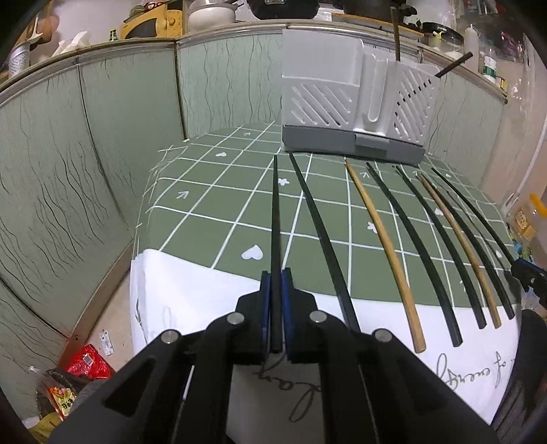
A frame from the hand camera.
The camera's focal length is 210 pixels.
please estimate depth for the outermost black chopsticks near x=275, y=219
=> Roughly 0.18 meters
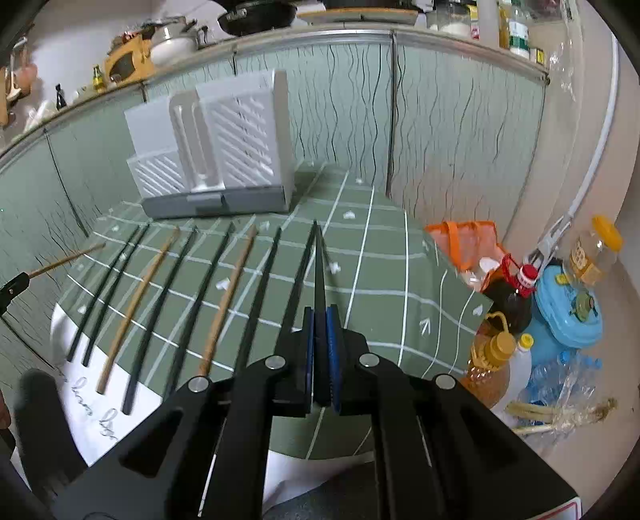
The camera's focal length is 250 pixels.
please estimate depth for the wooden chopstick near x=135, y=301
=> Roughly 0.21 meters
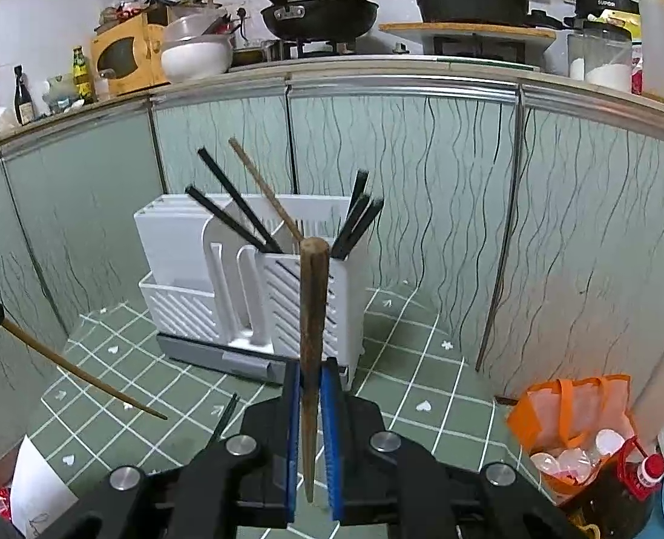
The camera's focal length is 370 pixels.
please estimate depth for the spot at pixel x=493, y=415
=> Roughly 0.34 meters
